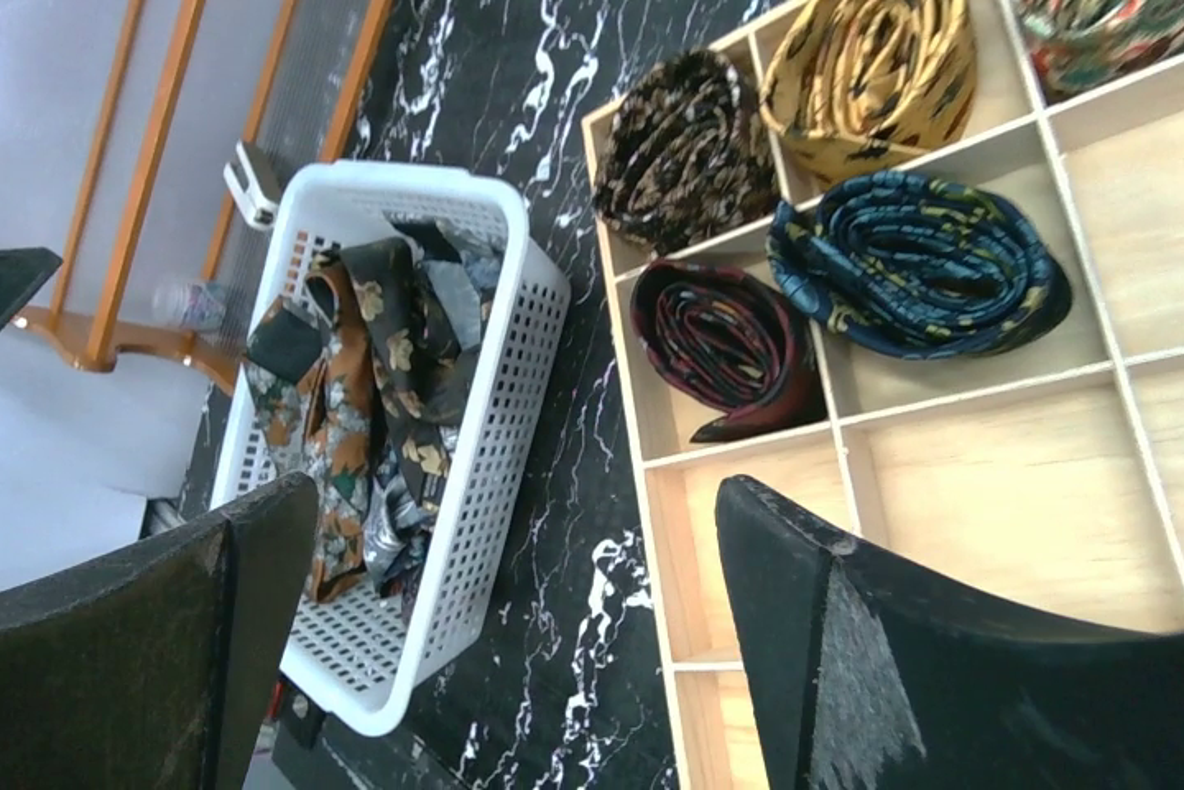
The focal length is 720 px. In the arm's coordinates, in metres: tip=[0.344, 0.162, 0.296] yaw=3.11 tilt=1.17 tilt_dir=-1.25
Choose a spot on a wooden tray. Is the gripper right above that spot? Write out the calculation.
Wooden tray: at (1035, 468)
Spot straight below the gripper: (863, 505)
Error right in the image ≈ 0.071 m
Error up in the image ≈ 0.015 m
Image right, in the arm's axes = (cos(yaw), sin(yaw)) = (cos(3.11), sin(3.11)) = (-1.000, 0.032)
Image up, in the arm's axes = (-sin(yaw), cos(yaw)) = (-0.032, -1.000)
Move = error right · image right + error up · image up = 0.071 · (-1.000, 0.032) + 0.015 · (-0.032, -1.000) = (-0.071, -0.013) m
Goal = tip + move = (0.344, 0.162) + (-0.071, -0.013) = (0.273, 0.149) m
Length of the move = √((-0.071)² + (-0.013)²) = 0.072 m
Lined up (within 0.02 m)? 0.072 ≥ 0.02, so no
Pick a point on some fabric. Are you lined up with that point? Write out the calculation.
Fabric: at (920, 270)
Spot straight below the gripper: (863, 505)
Error right in the image ≈ 0.041 m
Error up in the image ≈ 0.101 m
Image right, in the arm's axes = (cos(yaw), sin(yaw)) = (cos(3.11), sin(3.11)) = (-1.000, 0.032)
Image up, in the arm's axes = (-sin(yaw), cos(yaw)) = (-0.032, -1.000)
Move = error right · image right + error up · image up = 0.041 · (-1.000, 0.032) + 0.101 · (-0.032, -1.000) = (-0.044, -0.100) m
Goal = tip + move = (0.344, 0.162) + (-0.044, -0.100) = (0.300, 0.062) m
Length of the move = √((-0.044)² + (-0.100)²) = 0.109 m
Lined up (within 0.02 m)? 0.109 ≥ 0.02, so no
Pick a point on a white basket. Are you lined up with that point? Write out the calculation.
White basket: at (357, 662)
Spot straight below the gripper: (863, 505)
Error right in the image ≈ -0.325 m
Error up in the image ≈ -0.101 m
Image right, in the arm's axes = (cos(yaw), sin(yaw)) = (cos(3.11), sin(3.11)) = (-1.000, 0.032)
Image up, in the arm's axes = (-sin(yaw), cos(yaw)) = (-0.032, -1.000)
Move = error right · image right + error up · image up = -0.325 · (-1.000, 0.032) + (-0.101) · (-0.032, -1.000) = (0.328, 0.091) m
Goal = tip + move = (0.344, 0.162) + (0.328, 0.091) = (0.672, 0.253) m
Length of the move = √(0.328² + 0.091²) = 0.340 m
Lined up (within 0.02 m)? 0.340 ≥ 0.02, so no
